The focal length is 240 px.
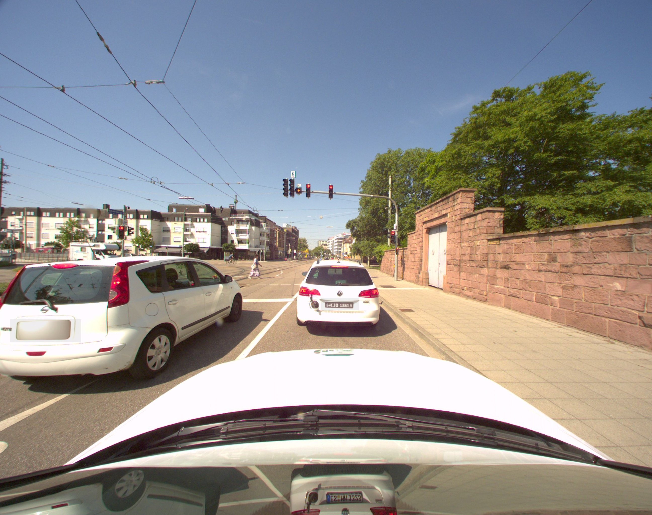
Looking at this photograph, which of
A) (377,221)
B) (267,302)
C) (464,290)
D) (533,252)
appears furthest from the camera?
(377,221)

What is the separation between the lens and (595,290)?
4.31 meters

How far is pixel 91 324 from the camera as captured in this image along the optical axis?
2.65 meters

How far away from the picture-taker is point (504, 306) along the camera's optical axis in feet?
21.5

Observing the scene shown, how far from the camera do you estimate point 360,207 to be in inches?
1181

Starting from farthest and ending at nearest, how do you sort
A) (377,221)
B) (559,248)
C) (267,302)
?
1. (377,221)
2. (267,302)
3. (559,248)

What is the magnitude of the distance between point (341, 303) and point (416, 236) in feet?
33.1

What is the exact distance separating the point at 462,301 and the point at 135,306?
7.88 metres

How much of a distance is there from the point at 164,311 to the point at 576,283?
7.05m

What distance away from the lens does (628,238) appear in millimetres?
3826

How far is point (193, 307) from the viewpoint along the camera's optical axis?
3.93 m

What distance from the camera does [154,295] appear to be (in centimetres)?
320

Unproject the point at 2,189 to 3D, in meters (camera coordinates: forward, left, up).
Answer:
(24.61, 33.12, 6.65)

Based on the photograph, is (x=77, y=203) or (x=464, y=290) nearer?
(x=464, y=290)

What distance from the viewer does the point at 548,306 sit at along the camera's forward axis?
5262 mm

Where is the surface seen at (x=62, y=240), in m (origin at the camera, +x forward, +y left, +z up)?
(53.73, 59.18, 3.37)

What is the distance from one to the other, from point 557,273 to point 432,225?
21.9ft

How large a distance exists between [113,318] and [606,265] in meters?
7.31

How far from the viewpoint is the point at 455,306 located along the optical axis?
22.1ft

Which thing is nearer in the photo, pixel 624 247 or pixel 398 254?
pixel 624 247

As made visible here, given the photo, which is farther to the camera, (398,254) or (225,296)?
(398,254)

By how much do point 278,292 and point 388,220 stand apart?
1778 cm

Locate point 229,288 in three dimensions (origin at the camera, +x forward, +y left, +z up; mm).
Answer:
(5393, 2238, -701)
